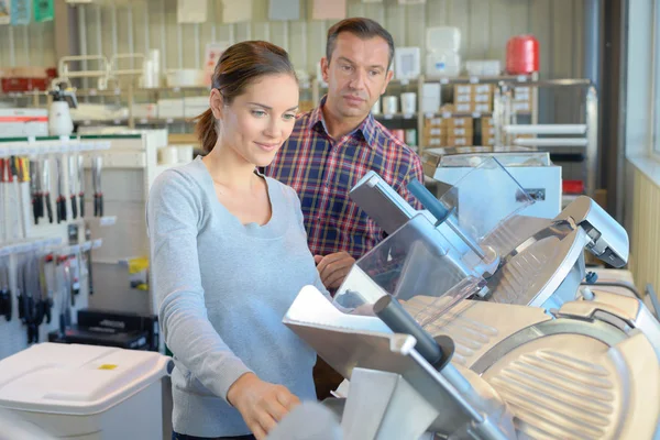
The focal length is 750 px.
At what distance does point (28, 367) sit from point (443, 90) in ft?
21.5

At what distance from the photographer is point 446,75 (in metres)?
7.54

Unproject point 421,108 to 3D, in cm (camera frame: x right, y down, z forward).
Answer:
(92, -112, 748)

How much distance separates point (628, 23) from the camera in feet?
17.2

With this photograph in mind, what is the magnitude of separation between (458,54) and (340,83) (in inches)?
239

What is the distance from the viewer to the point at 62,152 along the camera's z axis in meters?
4.21

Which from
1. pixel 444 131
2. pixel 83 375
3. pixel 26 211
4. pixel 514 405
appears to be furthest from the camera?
pixel 444 131

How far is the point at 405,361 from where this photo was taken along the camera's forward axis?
604mm

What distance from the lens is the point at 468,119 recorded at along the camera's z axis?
7301mm

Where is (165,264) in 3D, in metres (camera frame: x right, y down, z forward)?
(-0.25, 0.07, 1.16)

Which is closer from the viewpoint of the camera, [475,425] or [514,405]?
[475,425]

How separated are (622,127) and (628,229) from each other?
76 centimetres

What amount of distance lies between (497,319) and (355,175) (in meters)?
1.30

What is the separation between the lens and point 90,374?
188cm

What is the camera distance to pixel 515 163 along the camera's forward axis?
2.40m

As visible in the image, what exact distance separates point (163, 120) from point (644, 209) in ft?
17.9

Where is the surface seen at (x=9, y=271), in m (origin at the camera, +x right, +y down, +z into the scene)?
(-1.72, 0.27, 4.01)

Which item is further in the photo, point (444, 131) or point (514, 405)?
point (444, 131)

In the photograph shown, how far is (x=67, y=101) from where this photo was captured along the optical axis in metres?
4.86

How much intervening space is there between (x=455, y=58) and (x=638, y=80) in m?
2.57

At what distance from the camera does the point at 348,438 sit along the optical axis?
674 mm

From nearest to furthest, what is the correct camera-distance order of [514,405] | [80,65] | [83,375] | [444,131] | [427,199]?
[514,405] → [427,199] → [83,375] → [444,131] → [80,65]

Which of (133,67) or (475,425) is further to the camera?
(133,67)
